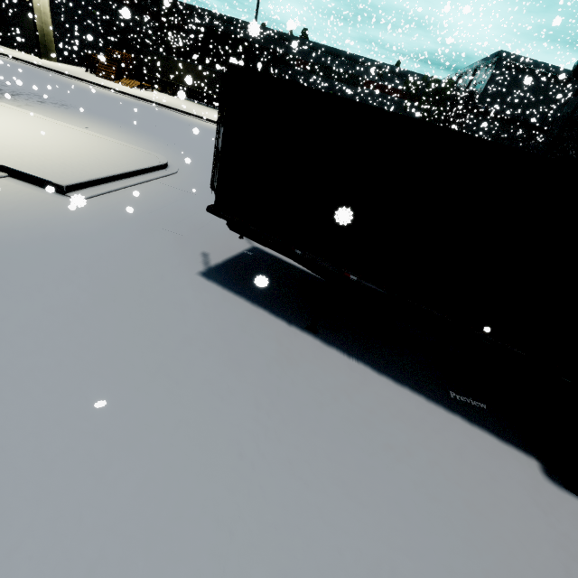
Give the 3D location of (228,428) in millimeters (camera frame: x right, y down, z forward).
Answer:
(-739, 1692, 3504)

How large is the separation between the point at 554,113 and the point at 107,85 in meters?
56.8

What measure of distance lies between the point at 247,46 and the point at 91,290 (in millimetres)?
46118

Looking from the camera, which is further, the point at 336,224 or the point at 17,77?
the point at 17,77

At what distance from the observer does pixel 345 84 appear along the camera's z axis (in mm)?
44781

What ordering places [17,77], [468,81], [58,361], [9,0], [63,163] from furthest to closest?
[468,81]
[9,0]
[17,77]
[63,163]
[58,361]

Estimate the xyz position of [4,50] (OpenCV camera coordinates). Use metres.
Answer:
(-27.67, -23.27, 28.16)

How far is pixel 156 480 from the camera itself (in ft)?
9.46

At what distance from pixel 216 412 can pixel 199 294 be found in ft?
7.98

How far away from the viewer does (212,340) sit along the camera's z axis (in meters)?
4.59

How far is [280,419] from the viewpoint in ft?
12.4

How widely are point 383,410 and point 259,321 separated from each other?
250 centimetres

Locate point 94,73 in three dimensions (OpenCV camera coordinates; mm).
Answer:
(-20813, -23035, 30906)

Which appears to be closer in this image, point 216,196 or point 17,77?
point 216,196

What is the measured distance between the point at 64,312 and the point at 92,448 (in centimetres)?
225

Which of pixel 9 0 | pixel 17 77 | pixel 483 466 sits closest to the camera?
pixel 483 466

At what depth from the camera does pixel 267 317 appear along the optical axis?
542 cm

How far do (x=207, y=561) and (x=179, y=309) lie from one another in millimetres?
3396

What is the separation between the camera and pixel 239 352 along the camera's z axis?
14.8 feet

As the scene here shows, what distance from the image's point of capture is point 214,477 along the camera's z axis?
3.04m

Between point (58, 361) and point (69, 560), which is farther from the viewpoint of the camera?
point (58, 361)

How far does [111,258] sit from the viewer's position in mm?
5672

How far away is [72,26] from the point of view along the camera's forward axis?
31609mm
